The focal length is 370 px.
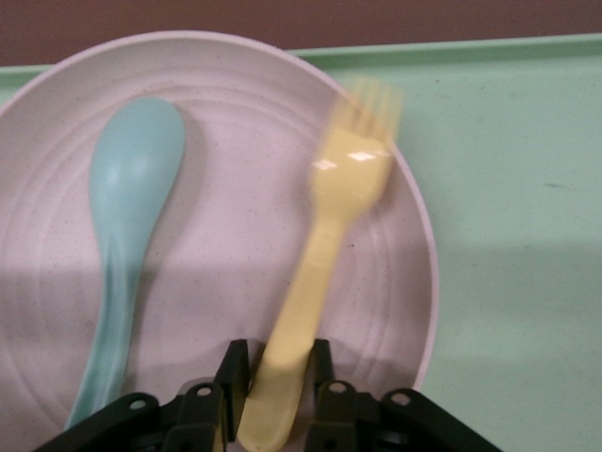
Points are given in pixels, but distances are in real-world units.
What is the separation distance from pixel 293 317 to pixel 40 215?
12.1 centimetres

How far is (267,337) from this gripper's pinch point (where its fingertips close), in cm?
1.4

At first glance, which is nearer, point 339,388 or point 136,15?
point 339,388

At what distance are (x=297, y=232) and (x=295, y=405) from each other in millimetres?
71

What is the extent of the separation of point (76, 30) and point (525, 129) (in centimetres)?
21.2

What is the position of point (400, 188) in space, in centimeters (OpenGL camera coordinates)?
(3.9, 1.6, -14.8)

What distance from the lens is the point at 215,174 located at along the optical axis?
162 mm

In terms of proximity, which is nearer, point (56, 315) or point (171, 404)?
point (171, 404)

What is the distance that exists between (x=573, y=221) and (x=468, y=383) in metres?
0.084

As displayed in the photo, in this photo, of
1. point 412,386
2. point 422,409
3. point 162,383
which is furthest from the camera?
point 162,383

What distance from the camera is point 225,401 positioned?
12.0 centimetres

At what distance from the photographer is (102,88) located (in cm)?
15.0

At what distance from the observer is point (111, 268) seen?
156 millimetres

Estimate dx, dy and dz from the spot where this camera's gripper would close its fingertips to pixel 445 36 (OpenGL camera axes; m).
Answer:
(0.076, 0.147, -0.001)

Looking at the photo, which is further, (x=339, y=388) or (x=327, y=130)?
(x=327, y=130)

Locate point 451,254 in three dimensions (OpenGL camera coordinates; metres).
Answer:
(0.065, -0.012, -0.159)

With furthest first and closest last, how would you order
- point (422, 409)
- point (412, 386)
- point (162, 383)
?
point (162, 383) > point (412, 386) > point (422, 409)

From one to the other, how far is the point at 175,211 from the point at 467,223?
13.0cm

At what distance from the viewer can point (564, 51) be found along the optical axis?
157 mm

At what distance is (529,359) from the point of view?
0.157 metres

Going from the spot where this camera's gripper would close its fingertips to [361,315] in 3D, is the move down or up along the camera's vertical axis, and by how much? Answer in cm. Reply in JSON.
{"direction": "up", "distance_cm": 2.2}

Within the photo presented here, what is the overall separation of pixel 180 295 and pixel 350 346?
0.255 feet

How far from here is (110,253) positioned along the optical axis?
0.155 m

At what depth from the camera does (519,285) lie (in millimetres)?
158

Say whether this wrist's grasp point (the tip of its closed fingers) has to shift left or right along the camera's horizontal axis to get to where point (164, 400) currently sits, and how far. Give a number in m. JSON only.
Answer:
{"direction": "left", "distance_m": 0.050}

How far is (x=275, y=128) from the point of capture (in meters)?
0.162

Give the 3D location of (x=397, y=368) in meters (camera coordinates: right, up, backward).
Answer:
(0.038, -0.057, -0.147)
